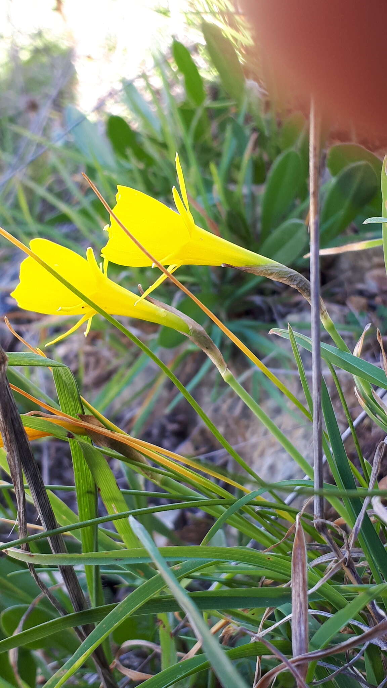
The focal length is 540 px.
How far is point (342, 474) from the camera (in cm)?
10.6
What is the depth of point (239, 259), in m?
0.108
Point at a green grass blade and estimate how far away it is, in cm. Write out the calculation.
Pixel: (80, 473)
Opposite edges: (64, 367), (95, 603)
Size in pixels = sqrt((95 - 64)**2 + (603 - 367)**2) = 238 px
Physical size ~ 4.8 cm
Distance = focal length * physical size / size in pixels = 540 * 4.8 / 238 = 10.9 cm
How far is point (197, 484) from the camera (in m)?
0.113
